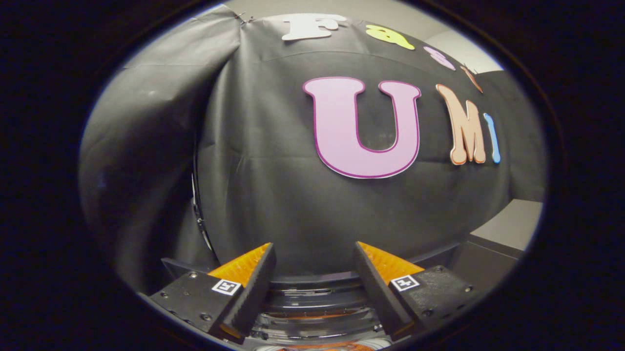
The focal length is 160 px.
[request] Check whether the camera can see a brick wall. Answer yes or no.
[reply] no
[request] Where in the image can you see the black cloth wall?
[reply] <273, 195>
